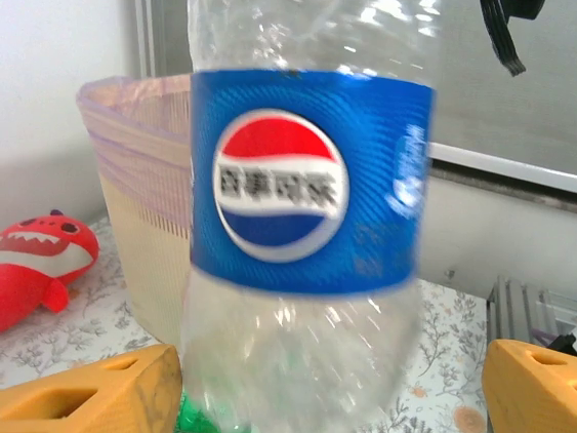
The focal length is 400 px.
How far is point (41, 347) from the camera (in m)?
0.50
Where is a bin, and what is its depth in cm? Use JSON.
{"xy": [134, 213], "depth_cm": 41.6}
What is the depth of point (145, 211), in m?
0.40
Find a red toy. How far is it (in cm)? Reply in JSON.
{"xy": [41, 264], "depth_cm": 52.3}
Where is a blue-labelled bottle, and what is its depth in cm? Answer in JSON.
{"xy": [308, 182], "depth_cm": 7.4}
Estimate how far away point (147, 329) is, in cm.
53.6
